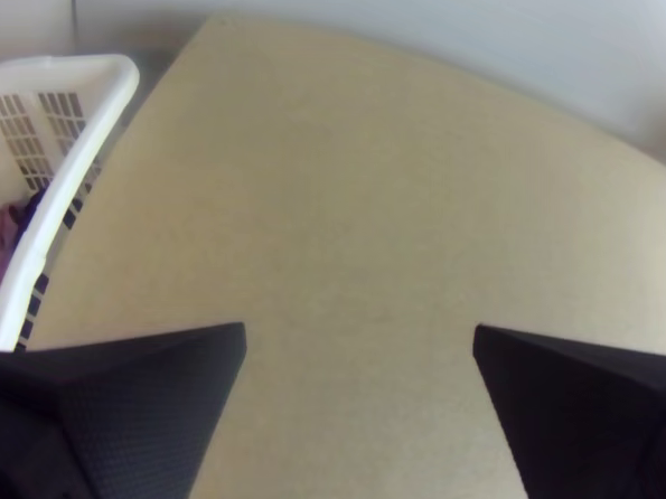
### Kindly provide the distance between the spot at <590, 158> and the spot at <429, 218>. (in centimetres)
30.6

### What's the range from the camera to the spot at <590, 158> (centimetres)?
43.4

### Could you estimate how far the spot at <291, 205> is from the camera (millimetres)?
306

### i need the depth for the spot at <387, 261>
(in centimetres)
29.8

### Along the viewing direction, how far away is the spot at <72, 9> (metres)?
0.520

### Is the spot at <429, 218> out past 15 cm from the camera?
yes

